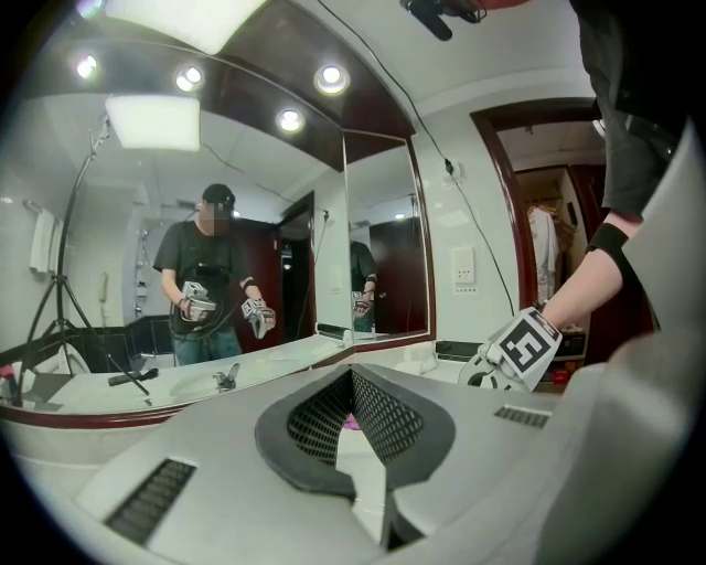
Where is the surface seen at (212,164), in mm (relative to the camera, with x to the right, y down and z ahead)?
(-1100, -920, 948)

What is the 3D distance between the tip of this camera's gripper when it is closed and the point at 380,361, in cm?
60.7

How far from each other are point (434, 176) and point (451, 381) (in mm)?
891

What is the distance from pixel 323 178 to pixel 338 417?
1439mm

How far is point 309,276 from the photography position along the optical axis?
1312 millimetres

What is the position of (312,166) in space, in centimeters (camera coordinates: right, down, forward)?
(-29.8, -93.0, 119.7)

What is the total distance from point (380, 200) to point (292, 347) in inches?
41.19

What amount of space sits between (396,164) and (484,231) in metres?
0.616

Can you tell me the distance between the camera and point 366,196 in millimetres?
988

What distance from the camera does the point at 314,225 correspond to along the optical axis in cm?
125.8

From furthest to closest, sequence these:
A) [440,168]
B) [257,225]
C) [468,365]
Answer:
[257,225], [440,168], [468,365]

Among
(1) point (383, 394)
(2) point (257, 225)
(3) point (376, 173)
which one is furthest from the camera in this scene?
(2) point (257, 225)

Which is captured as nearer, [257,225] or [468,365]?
[468,365]

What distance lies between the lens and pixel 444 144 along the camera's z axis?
0.620 meters

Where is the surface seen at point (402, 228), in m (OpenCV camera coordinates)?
(0.305, -0.289, 0.909)

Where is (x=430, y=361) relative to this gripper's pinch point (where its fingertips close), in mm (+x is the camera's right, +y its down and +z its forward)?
(336, 295, 507)

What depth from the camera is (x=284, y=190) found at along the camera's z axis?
1.488 m

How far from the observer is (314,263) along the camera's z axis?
4.117 ft

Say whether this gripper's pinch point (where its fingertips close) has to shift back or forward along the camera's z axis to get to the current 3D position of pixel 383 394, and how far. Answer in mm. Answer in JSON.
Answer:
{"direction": "back", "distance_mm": 37}

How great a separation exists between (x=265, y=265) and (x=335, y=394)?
1815 millimetres

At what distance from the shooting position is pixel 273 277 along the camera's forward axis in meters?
1.709

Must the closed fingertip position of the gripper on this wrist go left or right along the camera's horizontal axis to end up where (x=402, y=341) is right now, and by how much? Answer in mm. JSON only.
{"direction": "right", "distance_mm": 215}

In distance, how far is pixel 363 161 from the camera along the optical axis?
3.150 feet

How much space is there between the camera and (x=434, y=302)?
0.694 m

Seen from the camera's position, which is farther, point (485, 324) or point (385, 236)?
point (385, 236)

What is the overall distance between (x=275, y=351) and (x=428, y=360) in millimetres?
812

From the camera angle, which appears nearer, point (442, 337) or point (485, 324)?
point (485, 324)
